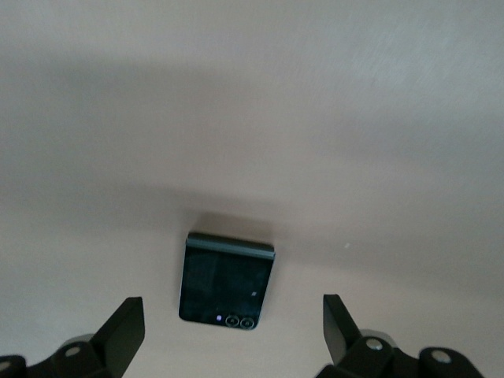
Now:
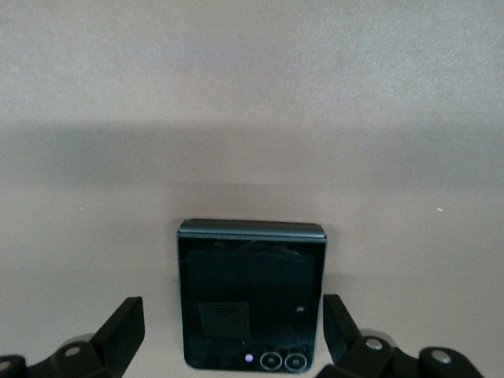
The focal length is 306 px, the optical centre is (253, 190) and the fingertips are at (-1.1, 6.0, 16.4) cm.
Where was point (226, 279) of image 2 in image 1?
[211, 272]
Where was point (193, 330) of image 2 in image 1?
[186, 298]
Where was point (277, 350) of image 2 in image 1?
[237, 315]
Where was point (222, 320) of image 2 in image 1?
[205, 294]
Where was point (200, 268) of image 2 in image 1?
[197, 264]
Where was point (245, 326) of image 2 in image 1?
[219, 299]
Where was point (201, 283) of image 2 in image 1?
[196, 272]
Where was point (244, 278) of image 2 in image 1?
[222, 272]
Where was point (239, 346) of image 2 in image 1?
[214, 310]
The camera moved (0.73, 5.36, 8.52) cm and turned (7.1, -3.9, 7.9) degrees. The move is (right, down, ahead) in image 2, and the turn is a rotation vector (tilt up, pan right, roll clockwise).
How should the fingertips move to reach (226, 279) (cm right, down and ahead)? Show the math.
Same point in image 1: (211, 272)
Lens distortion: small
Without the rotation = (211, 272) rotated by (-7.1, 3.9, -7.9) degrees = (245, 317)
Disparity in y = 317 − 279 = 38 px
Pixels from centre = 317 − 190 = 127 px
Depth = (focal length × move down − pixels from centre × move ahead) ÷ disparity = (306 × 5.36 − 127 × 8.52) ÷ 38 = (1640.16 − 1082.04) ÷ 38 = 558.12 ÷ 38 = 14.7 cm
Right of the camera = (x − centre x) × depth ÷ focal length = (226 − 253) × 14.7 ÷ 306 = -1.3 cm
Down from the camera = (y − centre y) × depth ÷ focal length = (279 − 190) × 14.7 ÷ 306 = 4.3 cm
Offset = (right, down, depth) − fingertips = (-1.3, 4.3, 14.7) − (-1.1, 6.0, 16.4) = (-0.2, -1.7, -1.7) cm
Would the fingertips close on that exact spot? no
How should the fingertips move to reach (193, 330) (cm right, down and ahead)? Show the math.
Same point in image 1: (186, 298)
Lens distortion: small
Without the rotation = (186, 298) rotated by (-7.1, 3.9, -7.9) degrees = (223, 349)
Disparity in x = 223 − 193 = 30 px
Pixels from centre = 223 − 253 = -30 px
Depth = (focal length × move right − pixels from centre × move ahead) ÷ disparity = (306 × 0.73 − (-30) × 8.52) ÷ 30 = (223.38 − (-255.6)) ÷ 30 = 478.98 ÷ 30 = 16.0 cm
Right of the camera = (x − centre x) × depth ÷ focal length = (193 − 253) × 16.0 ÷ 306 = -3.1 cm
Down from the camera = (y − centre y) × depth ÷ focal length = (330 − 190) × 16.0 ÷ 306 = 7.3 cm
Offset = (right, down, depth) − fingertips = (-3.1, 7.3, 16.0) − (-1.1, 6.0, 16.4) = (-2.0, 1.3, -0.4) cm
Would the fingertips close on that exact spot? maybe
